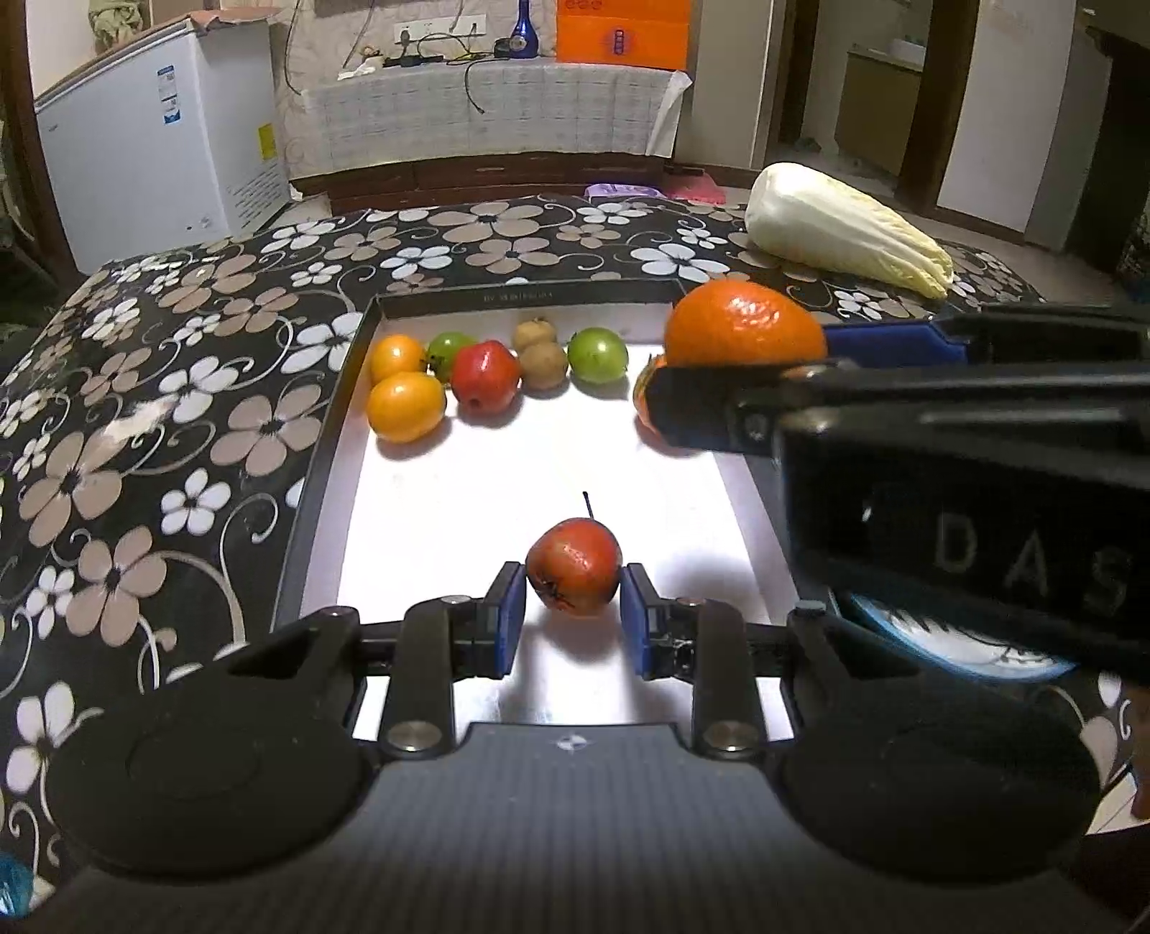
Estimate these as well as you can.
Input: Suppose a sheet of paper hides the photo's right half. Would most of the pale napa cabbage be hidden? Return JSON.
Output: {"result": "yes"}
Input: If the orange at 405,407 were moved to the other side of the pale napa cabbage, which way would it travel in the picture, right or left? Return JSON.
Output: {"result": "right"}
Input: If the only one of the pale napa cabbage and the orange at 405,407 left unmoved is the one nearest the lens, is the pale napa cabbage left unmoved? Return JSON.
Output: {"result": "no"}
